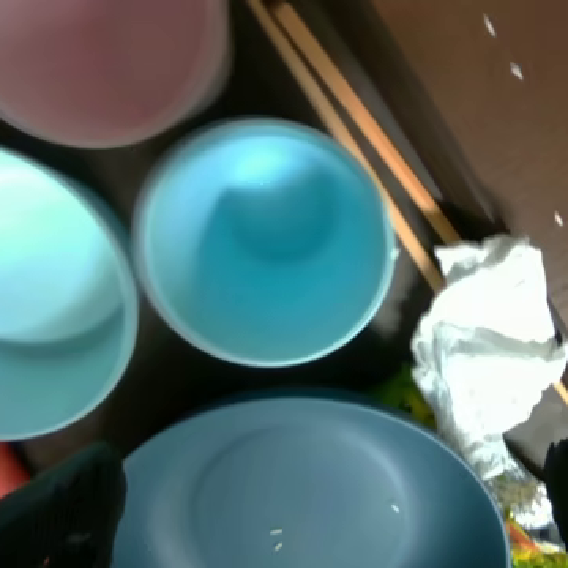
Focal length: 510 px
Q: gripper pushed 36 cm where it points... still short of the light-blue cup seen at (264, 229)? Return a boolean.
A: false
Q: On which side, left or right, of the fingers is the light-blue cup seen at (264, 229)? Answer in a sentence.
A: It's left for the light-blue cup seen at (264, 229).
